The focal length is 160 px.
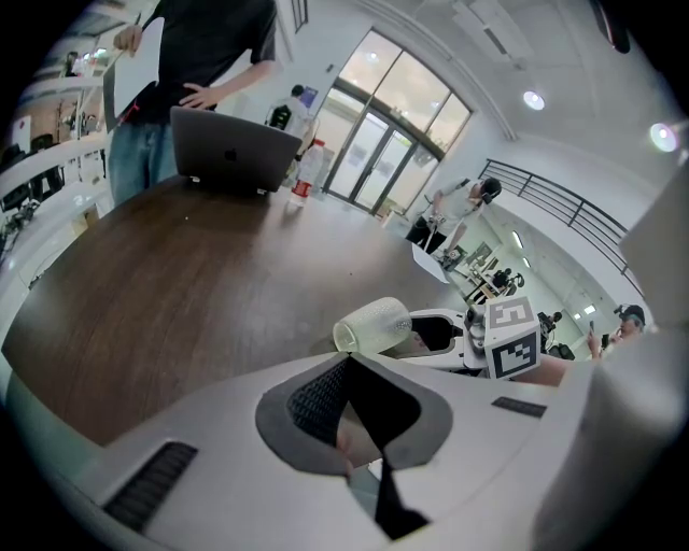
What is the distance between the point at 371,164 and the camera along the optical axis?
3.809m

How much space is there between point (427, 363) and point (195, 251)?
37.8cm

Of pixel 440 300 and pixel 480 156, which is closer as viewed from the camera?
pixel 440 300

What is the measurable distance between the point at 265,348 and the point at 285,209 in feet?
1.381

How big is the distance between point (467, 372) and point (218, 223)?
487 millimetres

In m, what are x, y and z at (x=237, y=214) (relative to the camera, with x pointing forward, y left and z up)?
(0.335, 0.259, 0.140)

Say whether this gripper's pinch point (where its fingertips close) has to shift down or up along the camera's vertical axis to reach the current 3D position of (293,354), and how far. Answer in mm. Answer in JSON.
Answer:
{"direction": "down", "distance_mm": 49}

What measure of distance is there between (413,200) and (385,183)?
1.010 m

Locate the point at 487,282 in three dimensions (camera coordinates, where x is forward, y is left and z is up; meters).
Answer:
(2.991, -3.179, -0.208)

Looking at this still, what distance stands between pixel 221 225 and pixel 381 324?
0.356 m

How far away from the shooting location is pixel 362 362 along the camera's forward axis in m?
0.089

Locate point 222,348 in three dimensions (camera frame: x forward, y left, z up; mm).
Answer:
(148, 139, -84)

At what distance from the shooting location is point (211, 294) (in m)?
0.184

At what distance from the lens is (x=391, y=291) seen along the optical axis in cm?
40.7

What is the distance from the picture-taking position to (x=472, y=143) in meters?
3.158

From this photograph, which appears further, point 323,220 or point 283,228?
point 323,220

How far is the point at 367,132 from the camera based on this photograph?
3.319 meters

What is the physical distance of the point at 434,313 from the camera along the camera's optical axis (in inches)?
9.55

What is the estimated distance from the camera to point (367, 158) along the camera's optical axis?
372.3 centimetres

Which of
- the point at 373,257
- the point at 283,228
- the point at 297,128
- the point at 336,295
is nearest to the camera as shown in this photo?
the point at 336,295

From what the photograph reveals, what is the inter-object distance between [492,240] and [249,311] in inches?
282.52

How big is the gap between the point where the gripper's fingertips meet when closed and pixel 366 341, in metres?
0.095

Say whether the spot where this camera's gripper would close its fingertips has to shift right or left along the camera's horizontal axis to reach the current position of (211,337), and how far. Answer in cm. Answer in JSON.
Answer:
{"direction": "left", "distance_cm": 16.2}

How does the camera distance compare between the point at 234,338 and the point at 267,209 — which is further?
the point at 267,209

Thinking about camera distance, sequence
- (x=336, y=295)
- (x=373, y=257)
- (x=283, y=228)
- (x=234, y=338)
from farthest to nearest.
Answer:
(x=373, y=257), (x=283, y=228), (x=336, y=295), (x=234, y=338)

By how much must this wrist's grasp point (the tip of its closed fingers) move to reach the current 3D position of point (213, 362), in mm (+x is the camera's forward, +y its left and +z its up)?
(23, 149, -42)

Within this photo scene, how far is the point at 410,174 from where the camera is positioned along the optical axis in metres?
4.078
